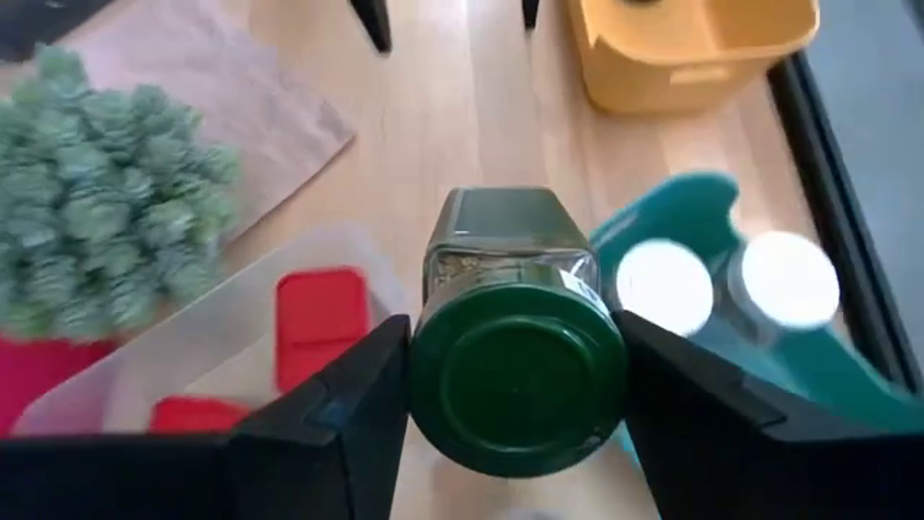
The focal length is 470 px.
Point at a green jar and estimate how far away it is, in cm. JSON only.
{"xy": [516, 354], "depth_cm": 9.0}
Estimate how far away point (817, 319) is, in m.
0.214
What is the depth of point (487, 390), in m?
0.092
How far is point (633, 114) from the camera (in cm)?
37.0
